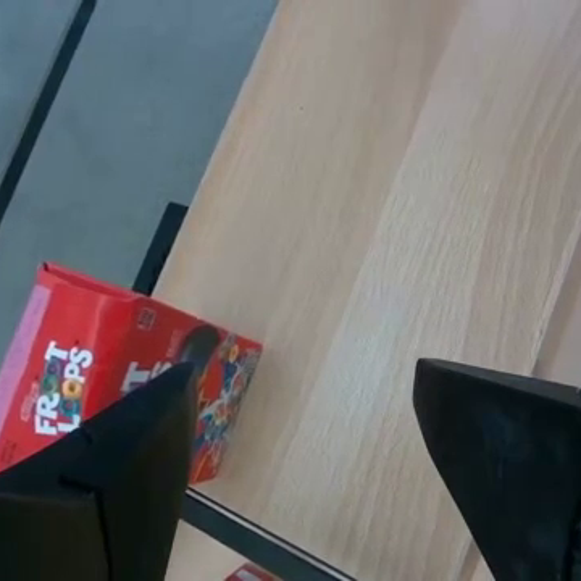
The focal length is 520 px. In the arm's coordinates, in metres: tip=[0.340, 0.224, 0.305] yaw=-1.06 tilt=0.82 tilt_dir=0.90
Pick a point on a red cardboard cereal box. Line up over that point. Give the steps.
Red cardboard cereal box: at (113, 380)
Going straight down, the gripper lands at: (406, 456)
Offset right in the image ≈ -0.071 m
Offset up in the image ≈ 0.015 m
Image right, in the arm's axes = (cos(yaw), sin(yaw)) = (cos(-1.06), sin(-1.06)) = (0.489, -0.872)
Image up, in the arm's axes = (-sin(yaw), cos(yaw)) = (0.872, 0.489)
Move = offset right · image right + offset up · image up = -0.071 · (0.489, -0.872) + 0.015 · (0.872, 0.489) = (-0.022, 0.069) m
New position = tip + move = (0.340, 0.224) + (-0.022, 0.069) = (0.318, 0.293) m
Distance to move = √((-0.022)² + 0.069²) = 0.072 m
Lined up already (within 0.02 m)? 0.072 ≥ 0.02, so no
